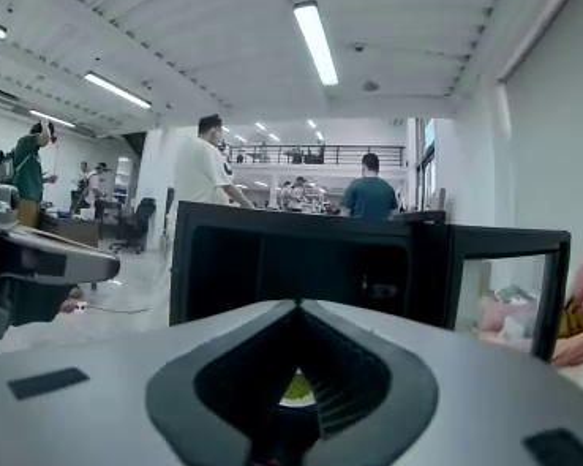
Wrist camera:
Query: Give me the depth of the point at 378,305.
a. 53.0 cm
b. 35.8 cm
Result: b.
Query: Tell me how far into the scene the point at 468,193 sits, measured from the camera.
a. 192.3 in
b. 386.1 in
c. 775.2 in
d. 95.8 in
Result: d.
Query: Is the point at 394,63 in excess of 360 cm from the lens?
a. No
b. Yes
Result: a.
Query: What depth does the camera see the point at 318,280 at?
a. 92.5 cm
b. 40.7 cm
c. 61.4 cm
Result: c.
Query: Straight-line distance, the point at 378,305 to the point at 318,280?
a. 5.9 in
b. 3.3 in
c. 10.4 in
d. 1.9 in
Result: c.
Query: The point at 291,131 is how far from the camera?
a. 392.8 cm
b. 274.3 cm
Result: a.
